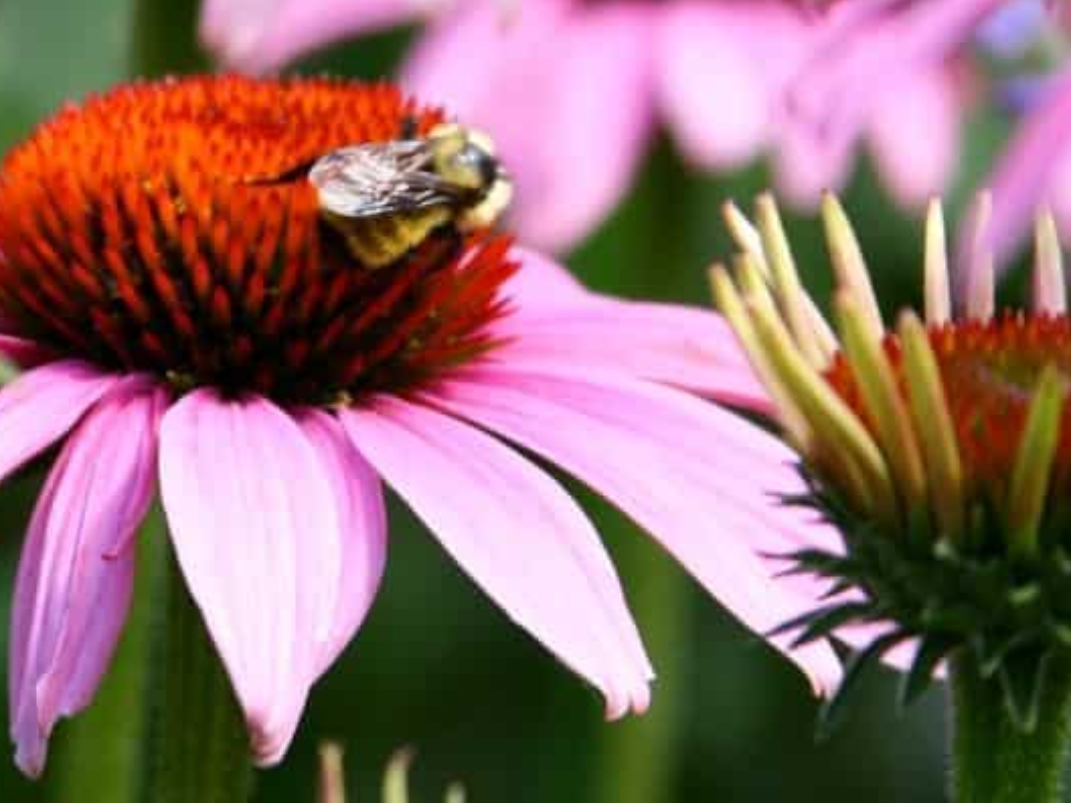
Input: From where this photo was taken, how far away is the unopened coneflower bud near <1025, 454> in inches?
Output: It's about 13.3 in away.
Input: Depth reading at the pink coneflower near <219, 409> in inches?
Output: That's 14.7 in.
Input: Before I do anything, I need to know how wide the bumblebee near <409, 191> is. [inches]
Output: Roughly 0.3 in.
